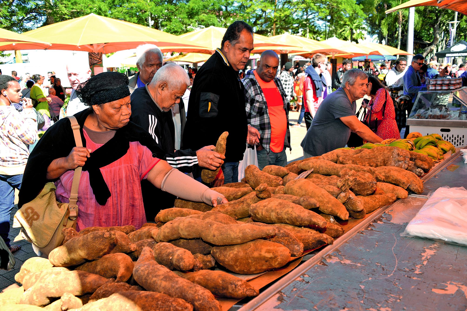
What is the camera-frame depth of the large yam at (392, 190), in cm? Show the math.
Edges: (376, 185), (407, 195)
Real size across the line of sight ≈ 21.6 cm
Size in pixels = sqrt((407 - 376)^2 + (195 - 185)^2) = 33 px
Focal length ≈ 360 px
Depth = focal length * real size / size in pixels = 360 * 21.6 / 33 = 235.6 cm
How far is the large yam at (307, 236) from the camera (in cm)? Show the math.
Edges: (273, 224), (332, 243)
Real size across the line of sight ≈ 27.7 cm
Size in pixels = sqrt((332 - 273)^2 + (243 - 224)^2) = 62 px
Depth = focal length * real size / size in pixels = 360 * 27.7 / 62 = 160.8 cm
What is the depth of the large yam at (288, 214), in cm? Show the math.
Edges: (249, 213), (326, 221)
Real size across the line of sight ≈ 36.6 cm
Size in pixels = sqrt((326 - 249)^2 + (221 - 213)^2) = 77 px
Depth = focal length * real size / size in pixels = 360 * 36.6 / 77 = 171.1 cm
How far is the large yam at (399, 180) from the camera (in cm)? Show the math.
Edges: (375, 168), (423, 186)
Real size across the line of sight ≈ 35.7 cm
Size in pixels = sqrt((423 - 375)^2 + (186 - 168)^2) = 51 px
Depth = focal length * real size / size in pixels = 360 * 35.7 / 51 = 252.0 cm
